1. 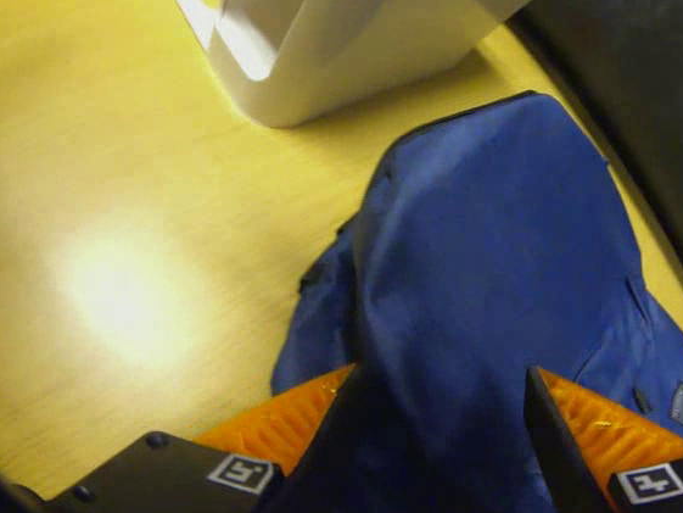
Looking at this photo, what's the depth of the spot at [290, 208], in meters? 0.200
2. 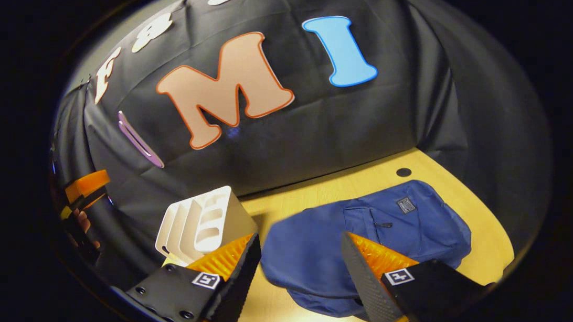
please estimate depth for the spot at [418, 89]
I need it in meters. 0.351
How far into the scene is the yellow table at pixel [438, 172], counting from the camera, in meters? 0.356
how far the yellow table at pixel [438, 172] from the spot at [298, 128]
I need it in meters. 0.456
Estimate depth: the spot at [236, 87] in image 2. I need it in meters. 0.369
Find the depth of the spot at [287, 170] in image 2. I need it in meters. 0.506
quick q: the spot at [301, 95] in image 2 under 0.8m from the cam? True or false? true
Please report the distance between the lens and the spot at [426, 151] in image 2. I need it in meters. 0.463
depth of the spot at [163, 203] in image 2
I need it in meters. 0.606
